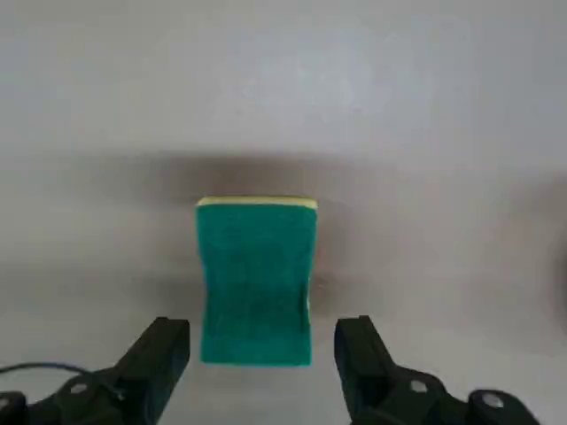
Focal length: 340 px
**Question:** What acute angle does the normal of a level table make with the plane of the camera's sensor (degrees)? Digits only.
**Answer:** 77

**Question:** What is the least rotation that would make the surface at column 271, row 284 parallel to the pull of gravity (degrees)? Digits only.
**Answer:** 89

